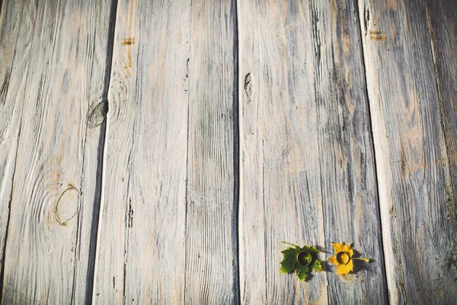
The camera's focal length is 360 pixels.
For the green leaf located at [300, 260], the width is 53 millimetres.
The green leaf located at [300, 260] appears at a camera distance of 508 millimetres.
